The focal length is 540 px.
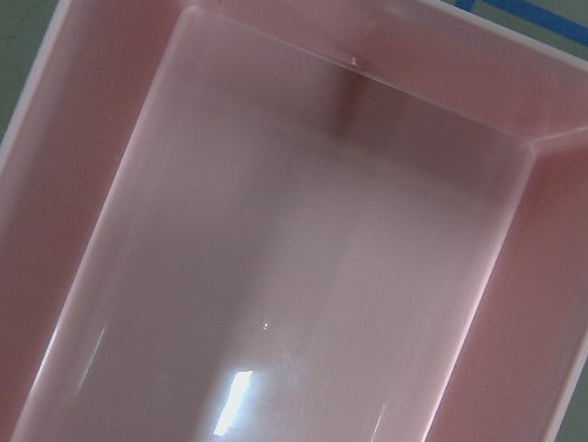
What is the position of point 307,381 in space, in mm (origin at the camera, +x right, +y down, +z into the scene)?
(8, 92, 313)

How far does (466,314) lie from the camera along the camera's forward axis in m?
0.31

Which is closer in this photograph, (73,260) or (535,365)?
(535,365)

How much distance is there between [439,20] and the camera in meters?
0.22

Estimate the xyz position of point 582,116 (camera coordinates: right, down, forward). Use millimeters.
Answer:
(137, -49, 249)

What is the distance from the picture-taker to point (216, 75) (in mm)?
311

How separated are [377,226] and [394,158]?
0.04 meters

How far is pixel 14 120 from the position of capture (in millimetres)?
214

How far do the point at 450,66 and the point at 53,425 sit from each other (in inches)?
11.47

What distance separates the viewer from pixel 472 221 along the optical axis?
0.31m

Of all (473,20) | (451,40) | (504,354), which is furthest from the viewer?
(504,354)

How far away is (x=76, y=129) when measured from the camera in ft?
0.83

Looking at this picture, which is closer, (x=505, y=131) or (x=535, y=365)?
(x=535, y=365)

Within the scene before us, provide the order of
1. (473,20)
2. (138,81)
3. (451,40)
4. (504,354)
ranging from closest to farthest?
1. (473,20)
2. (451,40)
3. (504,354)
4. (138,81)

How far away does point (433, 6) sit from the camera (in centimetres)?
21.2

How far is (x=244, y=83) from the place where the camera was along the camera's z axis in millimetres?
311

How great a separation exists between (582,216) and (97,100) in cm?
23.5

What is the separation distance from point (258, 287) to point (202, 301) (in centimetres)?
3.3

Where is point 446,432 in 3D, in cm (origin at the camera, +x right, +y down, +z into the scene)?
(8.4, 11.6, 29.6)

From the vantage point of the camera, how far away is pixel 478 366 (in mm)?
290

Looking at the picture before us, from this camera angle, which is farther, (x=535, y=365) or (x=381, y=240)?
(x=381, y=240)

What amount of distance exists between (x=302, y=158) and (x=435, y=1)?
4.84 inches

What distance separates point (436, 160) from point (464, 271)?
0.07 meters
